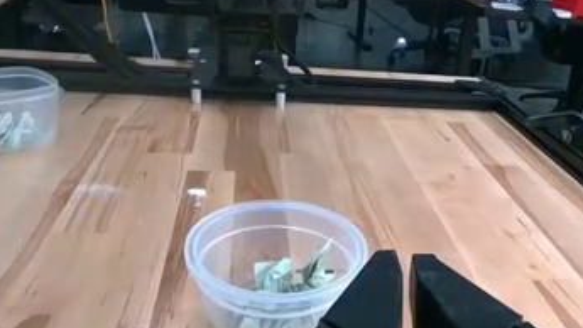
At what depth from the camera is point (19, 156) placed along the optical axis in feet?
1.75

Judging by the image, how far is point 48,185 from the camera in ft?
1.60

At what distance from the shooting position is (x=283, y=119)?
669mm

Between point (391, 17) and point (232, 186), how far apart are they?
9.786ft

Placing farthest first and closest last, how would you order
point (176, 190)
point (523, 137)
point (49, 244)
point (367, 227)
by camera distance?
point (523, 137)
point (176, 190)
point (367, 227)
point (49, 244)

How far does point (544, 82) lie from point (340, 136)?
9.282 feet

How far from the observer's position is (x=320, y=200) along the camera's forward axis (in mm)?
489

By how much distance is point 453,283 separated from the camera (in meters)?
0.09

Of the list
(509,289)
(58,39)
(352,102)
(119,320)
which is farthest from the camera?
(58,39)

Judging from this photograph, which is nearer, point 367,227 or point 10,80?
point 367,227

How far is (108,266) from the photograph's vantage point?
38.7 cm

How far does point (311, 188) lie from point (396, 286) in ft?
1.39

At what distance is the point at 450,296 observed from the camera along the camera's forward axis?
80 millimetres

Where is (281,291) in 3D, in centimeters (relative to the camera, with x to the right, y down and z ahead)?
(-0.5, 7.6, 32.5)

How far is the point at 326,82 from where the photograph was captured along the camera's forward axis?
78.9 centimetres

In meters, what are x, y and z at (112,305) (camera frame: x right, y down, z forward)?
(-0.109, 0.087, 0.350)

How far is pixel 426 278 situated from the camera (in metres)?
0.09

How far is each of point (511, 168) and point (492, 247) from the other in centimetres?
18.0

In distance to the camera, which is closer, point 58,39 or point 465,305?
point 465,305

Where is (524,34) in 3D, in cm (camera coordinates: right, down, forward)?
(124.2, -68.9, 280.0)

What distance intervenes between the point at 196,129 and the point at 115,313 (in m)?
0.31

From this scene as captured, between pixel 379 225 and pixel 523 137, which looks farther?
pixel 523 137

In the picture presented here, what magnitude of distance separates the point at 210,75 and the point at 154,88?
0.242 ft
